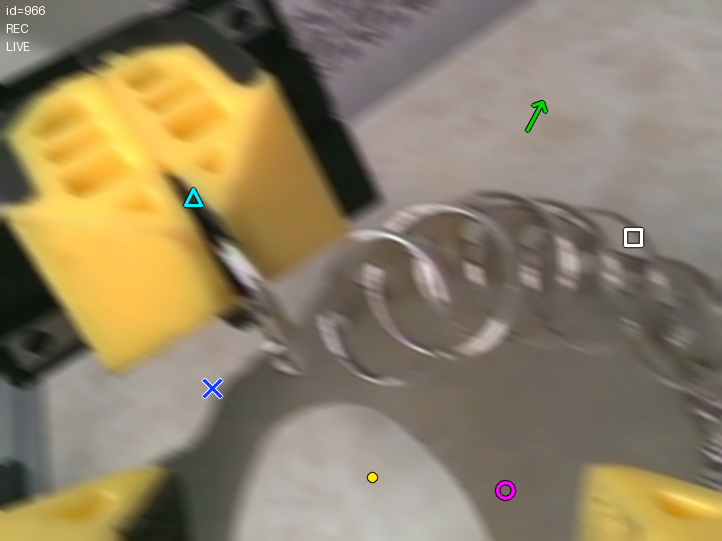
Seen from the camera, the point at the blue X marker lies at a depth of 554 millimetres.
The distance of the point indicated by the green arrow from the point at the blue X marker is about 326 millimetres.
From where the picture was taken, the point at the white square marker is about 466 millimetres away.
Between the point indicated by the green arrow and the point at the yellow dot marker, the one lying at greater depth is the point indicated by the green arrow.
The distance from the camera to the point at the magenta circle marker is 382 millimetres.
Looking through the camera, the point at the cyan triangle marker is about 124 millimetres away.
